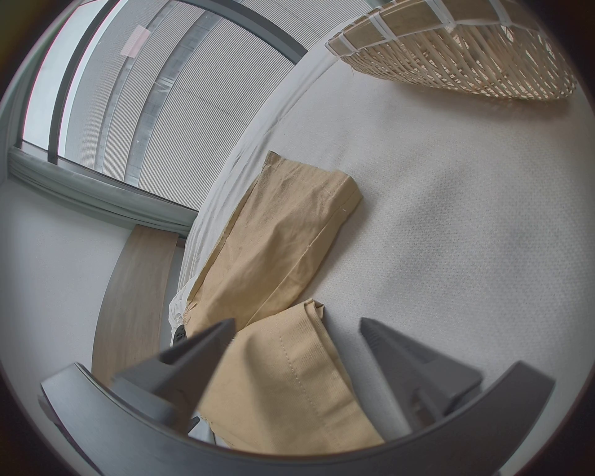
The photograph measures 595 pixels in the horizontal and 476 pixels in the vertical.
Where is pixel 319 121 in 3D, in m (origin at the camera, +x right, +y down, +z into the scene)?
(0.033, -0.169, 0.199)

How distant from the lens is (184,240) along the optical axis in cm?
122.8

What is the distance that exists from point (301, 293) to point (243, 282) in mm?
51

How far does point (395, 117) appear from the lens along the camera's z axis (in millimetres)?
104

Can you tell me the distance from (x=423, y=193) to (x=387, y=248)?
0.041 m

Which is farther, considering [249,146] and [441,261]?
[249,146]

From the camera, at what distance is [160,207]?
97.6 cm

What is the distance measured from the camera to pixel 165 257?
0.994 meters

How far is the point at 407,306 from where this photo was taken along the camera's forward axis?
7.4 cm

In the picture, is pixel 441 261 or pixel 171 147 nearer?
pixel 441 261

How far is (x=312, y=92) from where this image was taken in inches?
10.18

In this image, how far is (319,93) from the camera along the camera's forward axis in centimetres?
23.4

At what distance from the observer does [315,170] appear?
0.162 metres

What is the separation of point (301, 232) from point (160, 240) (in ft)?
4.692

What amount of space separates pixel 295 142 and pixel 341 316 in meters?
0.247

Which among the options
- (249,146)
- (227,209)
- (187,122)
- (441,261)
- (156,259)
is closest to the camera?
(441,261)

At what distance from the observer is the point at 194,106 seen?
0.730 metres

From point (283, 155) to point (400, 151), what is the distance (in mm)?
197

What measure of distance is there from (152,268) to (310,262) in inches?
50.15

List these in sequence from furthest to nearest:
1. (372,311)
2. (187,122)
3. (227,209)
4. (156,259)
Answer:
(156,259), (187,122), (227,209), (372,311)

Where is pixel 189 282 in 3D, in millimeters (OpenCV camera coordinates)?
(-360, 147, 465)

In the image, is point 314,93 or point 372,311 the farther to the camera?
point 314,93

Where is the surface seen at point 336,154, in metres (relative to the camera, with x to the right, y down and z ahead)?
(0.040, -0.085, 0.150)
